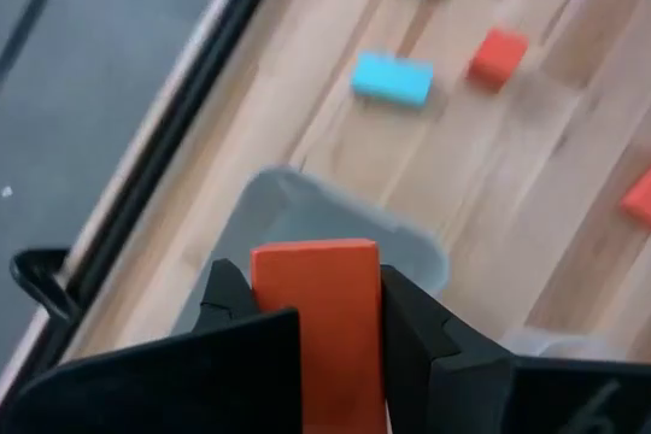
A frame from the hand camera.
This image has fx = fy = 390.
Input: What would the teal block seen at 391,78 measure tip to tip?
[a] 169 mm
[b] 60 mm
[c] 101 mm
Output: [b]
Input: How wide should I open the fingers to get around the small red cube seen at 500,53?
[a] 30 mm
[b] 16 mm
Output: [a]
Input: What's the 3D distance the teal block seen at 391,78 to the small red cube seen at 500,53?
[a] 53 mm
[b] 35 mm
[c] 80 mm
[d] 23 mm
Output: [c]
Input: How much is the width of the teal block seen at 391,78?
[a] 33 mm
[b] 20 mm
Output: [a]
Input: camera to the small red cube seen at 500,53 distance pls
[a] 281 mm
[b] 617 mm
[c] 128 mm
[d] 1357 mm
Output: [a]
